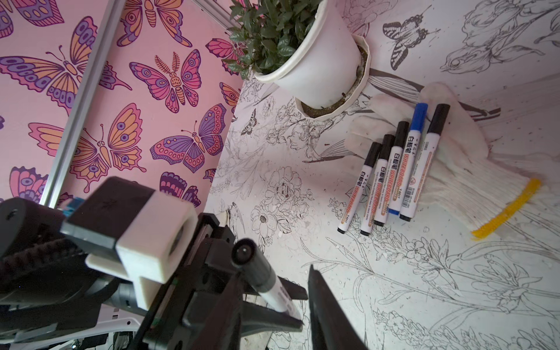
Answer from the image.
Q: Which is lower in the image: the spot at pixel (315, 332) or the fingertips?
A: In the image, the spot at pixel (315, 332) appears lower than the fingertips.
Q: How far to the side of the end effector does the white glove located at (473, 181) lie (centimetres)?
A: 21.2 cm to the right to line up with the white glove located at (473, 181).
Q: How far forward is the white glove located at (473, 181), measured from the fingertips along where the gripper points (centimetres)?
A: It's 12.4 cm.
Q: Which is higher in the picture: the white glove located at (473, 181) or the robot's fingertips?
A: The white glove located at (473, 181) is higher in the picture.
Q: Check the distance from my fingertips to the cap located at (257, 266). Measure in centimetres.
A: My estimate: 1.3 cm.
